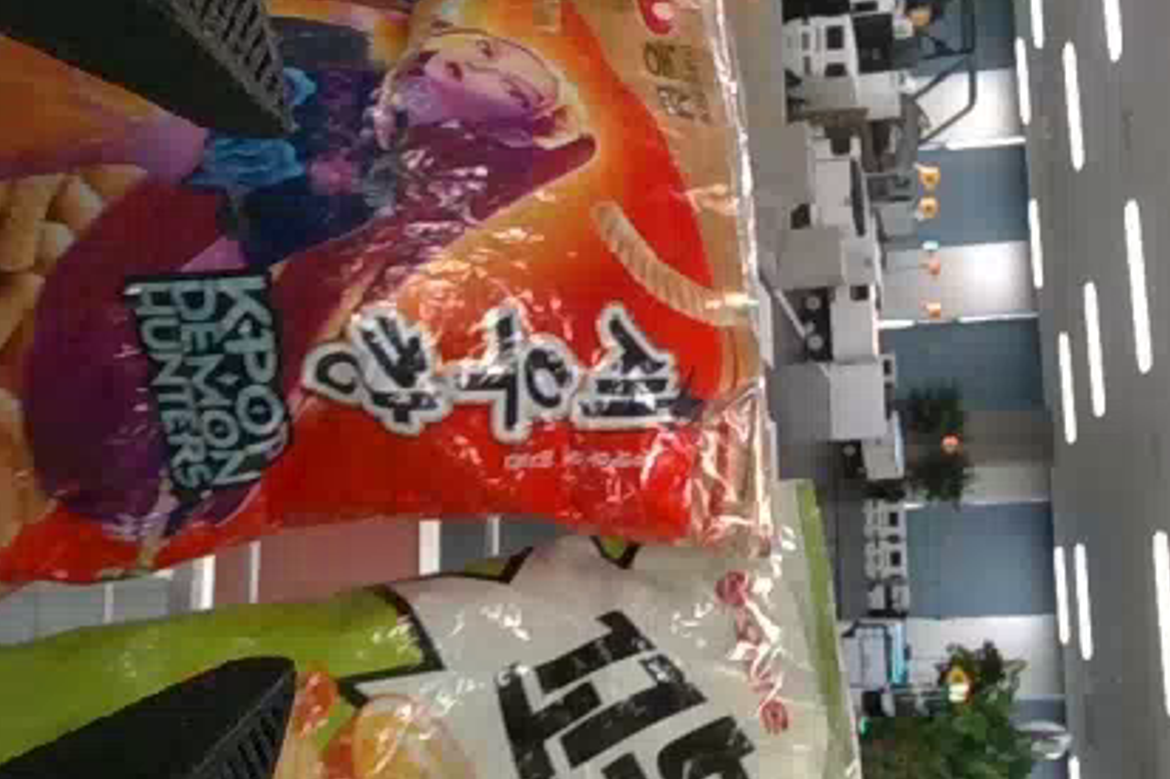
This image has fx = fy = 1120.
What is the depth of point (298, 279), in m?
0.249
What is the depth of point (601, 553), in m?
0.302
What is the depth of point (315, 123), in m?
0.254
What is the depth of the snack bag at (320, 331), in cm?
27.2
